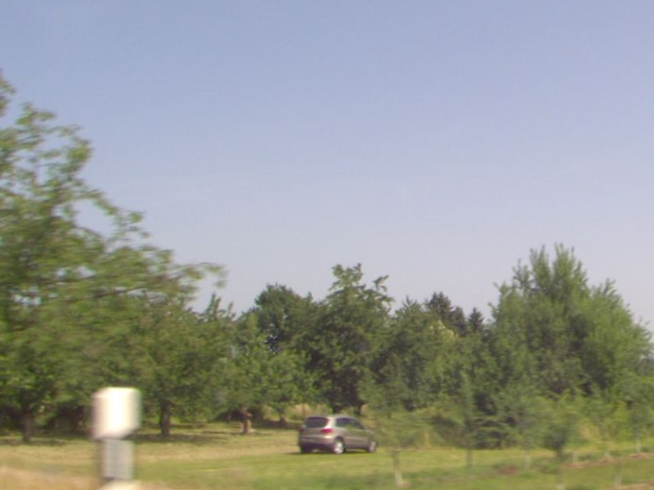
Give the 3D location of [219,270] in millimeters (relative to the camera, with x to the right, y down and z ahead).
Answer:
(-1587, 401, 14386)

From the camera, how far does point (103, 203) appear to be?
48.3 ft

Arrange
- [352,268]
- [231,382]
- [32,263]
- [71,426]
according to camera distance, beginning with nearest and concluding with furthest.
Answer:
[32,263] → [231,382] → [71,426] → [352,268]

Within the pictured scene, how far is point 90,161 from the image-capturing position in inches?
534

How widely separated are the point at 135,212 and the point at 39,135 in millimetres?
1861

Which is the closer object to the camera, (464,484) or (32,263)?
(32,263)

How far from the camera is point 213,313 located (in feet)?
144

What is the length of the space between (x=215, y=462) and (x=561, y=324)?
28877 millimetres

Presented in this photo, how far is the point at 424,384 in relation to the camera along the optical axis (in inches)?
2310

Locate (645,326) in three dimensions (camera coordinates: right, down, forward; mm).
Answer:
(20952, 5078, 56327)

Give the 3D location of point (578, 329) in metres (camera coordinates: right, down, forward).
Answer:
(15.46, 4.94, 53.34)

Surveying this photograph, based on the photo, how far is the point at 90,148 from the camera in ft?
44.4

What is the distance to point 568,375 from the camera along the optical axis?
47.4 meters

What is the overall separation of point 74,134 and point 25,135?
783 mm

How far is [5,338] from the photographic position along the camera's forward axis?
13544 mm

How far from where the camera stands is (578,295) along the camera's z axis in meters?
55.9

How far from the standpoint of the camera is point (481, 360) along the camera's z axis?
142 feet

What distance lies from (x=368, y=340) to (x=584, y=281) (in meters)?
14.9

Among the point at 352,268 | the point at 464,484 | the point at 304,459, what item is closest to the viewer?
the point at 464,484

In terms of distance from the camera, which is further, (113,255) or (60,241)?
(113,255)

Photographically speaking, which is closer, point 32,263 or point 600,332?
point 32,263

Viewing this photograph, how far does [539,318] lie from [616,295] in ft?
20.9

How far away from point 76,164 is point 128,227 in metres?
1.63
